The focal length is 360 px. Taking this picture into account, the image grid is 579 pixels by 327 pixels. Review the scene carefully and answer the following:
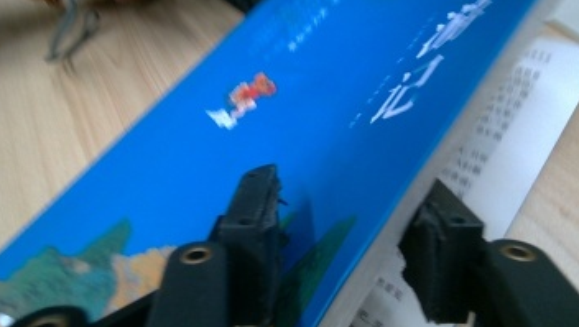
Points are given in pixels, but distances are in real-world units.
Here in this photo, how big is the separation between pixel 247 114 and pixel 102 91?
0.133 m

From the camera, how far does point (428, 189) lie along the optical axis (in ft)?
0.273

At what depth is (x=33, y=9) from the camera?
0.316 metres

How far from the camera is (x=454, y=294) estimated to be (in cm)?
7.1

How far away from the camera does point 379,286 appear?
0.144 meters

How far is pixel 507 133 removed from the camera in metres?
0.164

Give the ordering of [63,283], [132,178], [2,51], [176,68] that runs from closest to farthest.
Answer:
1. [63,283]
2. [132,178]
3. [176,68]
4. [2,51]

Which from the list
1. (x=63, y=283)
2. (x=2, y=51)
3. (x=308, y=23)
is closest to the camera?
(x=63, y=283)

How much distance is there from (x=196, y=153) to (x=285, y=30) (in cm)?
8.0

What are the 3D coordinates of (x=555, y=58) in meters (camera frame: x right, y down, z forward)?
(0.137, -0.054, 0.177)

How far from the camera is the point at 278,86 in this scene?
0.169 meters

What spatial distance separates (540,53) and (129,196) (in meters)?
0.212

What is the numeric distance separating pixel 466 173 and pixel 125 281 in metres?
0.144

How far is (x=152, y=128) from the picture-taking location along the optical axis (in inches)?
6.81

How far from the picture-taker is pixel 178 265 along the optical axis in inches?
2.60

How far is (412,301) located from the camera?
0.455 ft

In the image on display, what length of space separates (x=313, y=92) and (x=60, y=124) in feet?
0.577

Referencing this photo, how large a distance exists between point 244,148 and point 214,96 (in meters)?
0.039

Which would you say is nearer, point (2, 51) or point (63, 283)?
point (63, 283)

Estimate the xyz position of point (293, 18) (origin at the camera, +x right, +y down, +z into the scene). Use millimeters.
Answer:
(2, -76, 190)

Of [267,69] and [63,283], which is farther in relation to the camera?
[267,69]

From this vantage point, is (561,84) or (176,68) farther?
(176,68)

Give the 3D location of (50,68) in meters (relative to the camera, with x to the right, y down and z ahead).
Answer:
(-0.174, -0.070, 0.269)
